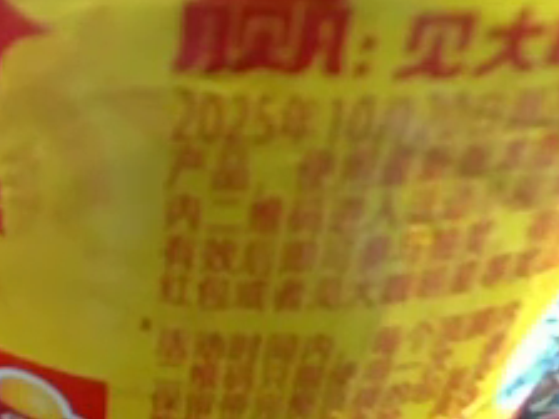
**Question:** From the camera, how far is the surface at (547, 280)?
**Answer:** Roughly 5.5 centimetres.

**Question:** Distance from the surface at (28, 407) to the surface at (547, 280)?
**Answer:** Roughly 3.4 centimetres.

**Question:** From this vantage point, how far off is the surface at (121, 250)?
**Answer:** Roughly 4.6 centimetres.

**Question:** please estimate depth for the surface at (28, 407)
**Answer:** Roughly 5.4 centimetres.

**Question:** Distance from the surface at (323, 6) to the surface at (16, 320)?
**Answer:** Roughly 2.6 centimetres.

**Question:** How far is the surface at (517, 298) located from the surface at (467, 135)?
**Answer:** Roughly 1.4 centimetres.

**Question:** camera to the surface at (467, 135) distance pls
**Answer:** Roughly 4.6 centimetres.

